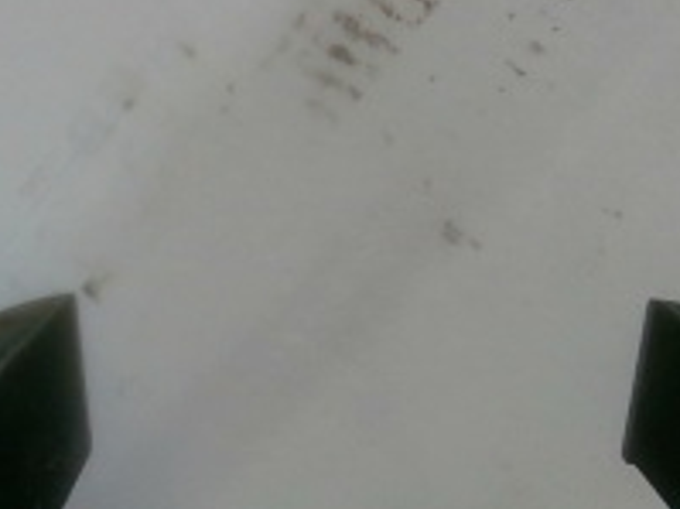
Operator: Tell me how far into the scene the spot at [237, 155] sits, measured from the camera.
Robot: Relative to the camera, the spot at [237, 155] sits at a depth of 0.292 metres.
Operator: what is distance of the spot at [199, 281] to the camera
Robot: From the viewpoint of this photo, the spot at [199, 281] is 0.290 metres away.
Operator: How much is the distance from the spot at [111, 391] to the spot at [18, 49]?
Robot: From the spot at [111, 391] to the spot at [18, 49] it is 0.144 metres.
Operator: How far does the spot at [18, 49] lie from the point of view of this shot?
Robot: Along the camera's viewing axis, the spot at [18, 49] is 0.300 metres out.
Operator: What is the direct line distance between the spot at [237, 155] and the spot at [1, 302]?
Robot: The spot at [237, 155] and the spot at [1, 302] sit about 0.114 metres from each other.
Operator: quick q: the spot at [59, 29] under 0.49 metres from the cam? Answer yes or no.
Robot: yes
